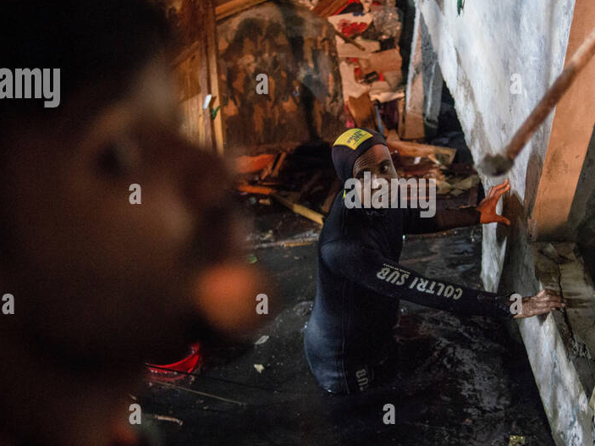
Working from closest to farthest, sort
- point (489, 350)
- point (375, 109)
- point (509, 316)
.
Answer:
point (509, 316) < point (489, 350) < point (375, 109)

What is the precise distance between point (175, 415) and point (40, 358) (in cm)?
417

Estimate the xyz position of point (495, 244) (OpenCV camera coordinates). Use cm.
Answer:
(154, 16, 539)

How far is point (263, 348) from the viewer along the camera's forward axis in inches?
212

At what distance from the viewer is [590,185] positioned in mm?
4124

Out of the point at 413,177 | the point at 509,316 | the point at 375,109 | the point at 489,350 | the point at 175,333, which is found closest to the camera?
the point at 175,333

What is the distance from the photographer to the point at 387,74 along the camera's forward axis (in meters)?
10.3

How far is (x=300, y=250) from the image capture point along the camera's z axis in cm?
697

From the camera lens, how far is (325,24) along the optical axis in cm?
909

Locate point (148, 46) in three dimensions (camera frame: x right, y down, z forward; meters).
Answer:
(-0.15, -0.19, 0.78)

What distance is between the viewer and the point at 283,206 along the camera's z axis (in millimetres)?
8202

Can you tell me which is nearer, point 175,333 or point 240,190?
point 175,333

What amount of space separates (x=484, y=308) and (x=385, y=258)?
68 cm

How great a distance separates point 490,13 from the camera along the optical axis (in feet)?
17.7

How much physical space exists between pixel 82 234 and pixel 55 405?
0.24 metres

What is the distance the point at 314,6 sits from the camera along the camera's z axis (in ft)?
36.4

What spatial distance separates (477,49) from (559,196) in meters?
2.23

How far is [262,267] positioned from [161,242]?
5.74 meters

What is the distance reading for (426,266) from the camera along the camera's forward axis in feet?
20.8

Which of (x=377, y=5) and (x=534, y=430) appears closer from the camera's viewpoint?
(x=534, y=430)

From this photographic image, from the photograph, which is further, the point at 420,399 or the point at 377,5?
the point at 377,5

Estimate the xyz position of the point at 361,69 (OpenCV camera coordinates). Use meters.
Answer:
(0.94, -2.22, 10.30)

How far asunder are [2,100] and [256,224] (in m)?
7.16
